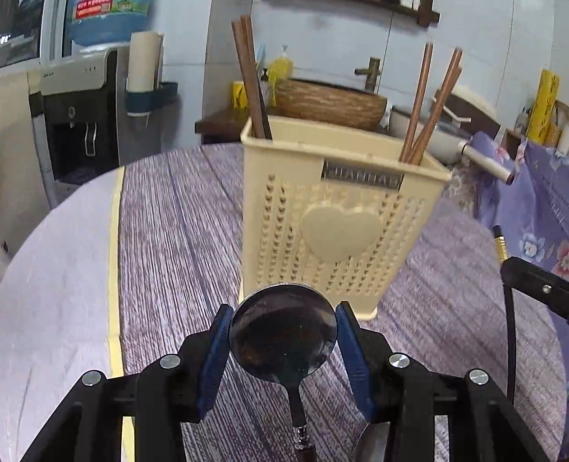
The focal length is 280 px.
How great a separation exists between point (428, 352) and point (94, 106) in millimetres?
843

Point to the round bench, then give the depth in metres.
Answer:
(176, 224), 0.328 metres

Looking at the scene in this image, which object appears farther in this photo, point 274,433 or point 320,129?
point 320,129

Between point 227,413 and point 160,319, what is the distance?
10.1 cm

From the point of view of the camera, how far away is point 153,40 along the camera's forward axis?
513mm

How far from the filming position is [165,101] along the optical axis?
679 millimetres

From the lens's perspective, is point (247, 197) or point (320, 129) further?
point (320, 129)

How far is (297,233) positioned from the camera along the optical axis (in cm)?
18.6

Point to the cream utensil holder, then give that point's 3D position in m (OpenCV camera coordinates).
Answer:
(338, 224), at (0.035, -0.004, 0.179)

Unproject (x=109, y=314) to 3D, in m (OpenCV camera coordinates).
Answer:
(-0.157, 0.074, 0.204)

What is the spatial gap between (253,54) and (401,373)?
0.208 metres

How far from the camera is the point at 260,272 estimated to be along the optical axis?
0.688 ft

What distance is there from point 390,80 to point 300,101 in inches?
21.11

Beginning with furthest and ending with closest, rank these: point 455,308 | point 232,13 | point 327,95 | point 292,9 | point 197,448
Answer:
point 292,9 → point 232,13 → point 327,95 → point 455,308 → point 197,448

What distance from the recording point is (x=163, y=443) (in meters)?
0.044

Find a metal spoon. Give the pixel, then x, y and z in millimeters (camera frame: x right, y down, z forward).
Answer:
(282, 335), at (-1, 41, 103)

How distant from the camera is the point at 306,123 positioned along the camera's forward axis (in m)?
0.207

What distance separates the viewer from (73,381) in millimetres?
143

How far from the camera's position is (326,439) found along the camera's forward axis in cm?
15.0

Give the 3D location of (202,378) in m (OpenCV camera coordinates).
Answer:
(-0.025, 0.044, 0.072)
